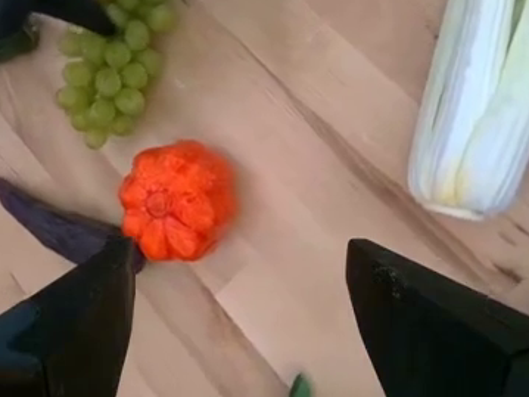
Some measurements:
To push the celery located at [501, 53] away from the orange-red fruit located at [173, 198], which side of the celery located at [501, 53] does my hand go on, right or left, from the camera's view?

left

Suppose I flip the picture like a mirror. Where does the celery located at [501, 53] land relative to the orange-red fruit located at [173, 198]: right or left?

left

